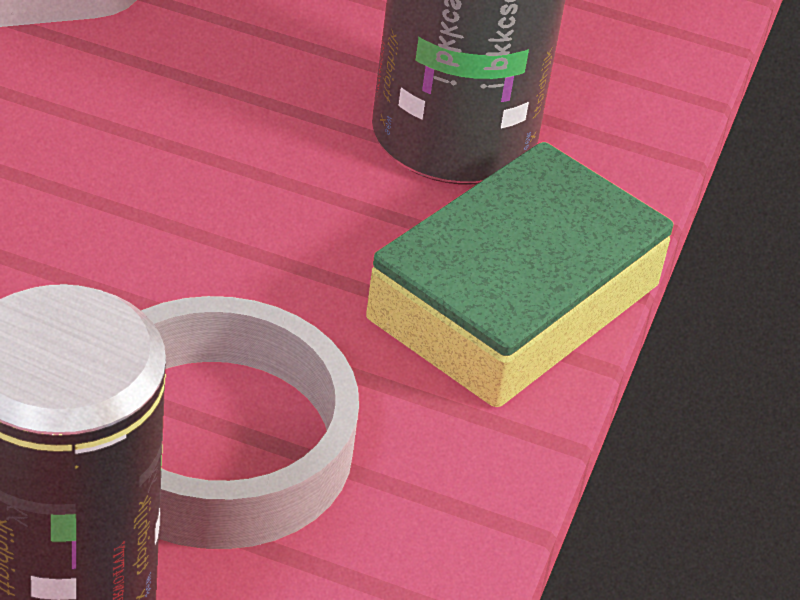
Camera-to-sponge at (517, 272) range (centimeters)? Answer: 72.2
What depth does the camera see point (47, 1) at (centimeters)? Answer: 84.3
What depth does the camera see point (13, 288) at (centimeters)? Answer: 73.5
